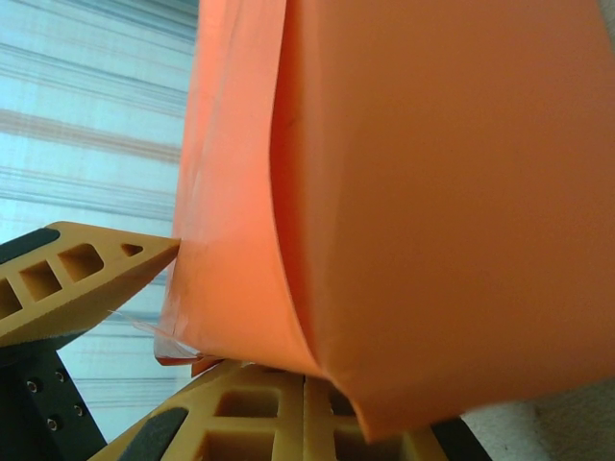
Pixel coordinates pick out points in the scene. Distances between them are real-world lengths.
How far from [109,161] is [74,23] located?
0.758 feet

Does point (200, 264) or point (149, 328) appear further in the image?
point (149, 328)

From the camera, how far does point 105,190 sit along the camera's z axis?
0.641 m

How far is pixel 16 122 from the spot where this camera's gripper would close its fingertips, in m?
0.704

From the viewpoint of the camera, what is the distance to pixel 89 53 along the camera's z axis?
0.631 m

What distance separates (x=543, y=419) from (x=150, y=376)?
71.1 centimetres

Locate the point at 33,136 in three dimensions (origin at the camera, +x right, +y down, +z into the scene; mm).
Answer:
(-436, -146, 601)

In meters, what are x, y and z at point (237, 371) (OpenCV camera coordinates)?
(-0.014, 0.030, 0.079)

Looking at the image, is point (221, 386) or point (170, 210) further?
point (170, 210)

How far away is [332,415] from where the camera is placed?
0.062 m

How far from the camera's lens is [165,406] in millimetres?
65

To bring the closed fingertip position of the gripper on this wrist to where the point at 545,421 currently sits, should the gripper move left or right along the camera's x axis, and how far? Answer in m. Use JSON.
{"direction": "right", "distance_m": 0.050}

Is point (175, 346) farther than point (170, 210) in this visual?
No

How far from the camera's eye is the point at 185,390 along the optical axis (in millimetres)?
71

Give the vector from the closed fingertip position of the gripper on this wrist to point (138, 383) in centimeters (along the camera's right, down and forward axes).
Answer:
(-29.5, 24.1, 57.0)

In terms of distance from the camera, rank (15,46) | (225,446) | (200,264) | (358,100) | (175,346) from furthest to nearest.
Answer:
(15,46) > (175,346) > (200,264) > (225,446) > (358,100)

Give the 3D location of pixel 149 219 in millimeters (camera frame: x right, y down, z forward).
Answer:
(-275, -15, 666)

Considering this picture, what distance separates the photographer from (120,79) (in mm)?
651

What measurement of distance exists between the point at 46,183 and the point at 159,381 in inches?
15.24

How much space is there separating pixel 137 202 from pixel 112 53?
0.258m

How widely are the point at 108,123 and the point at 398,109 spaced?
717mm

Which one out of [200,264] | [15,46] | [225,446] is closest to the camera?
[225,446]

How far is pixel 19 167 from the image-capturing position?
593 mm

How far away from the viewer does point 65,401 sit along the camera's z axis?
147mm

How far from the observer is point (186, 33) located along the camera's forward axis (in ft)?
2.244

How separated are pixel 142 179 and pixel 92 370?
1.103 feet

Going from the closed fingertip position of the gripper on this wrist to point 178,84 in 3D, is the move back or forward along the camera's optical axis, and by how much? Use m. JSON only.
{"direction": "forward", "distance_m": 0.593}
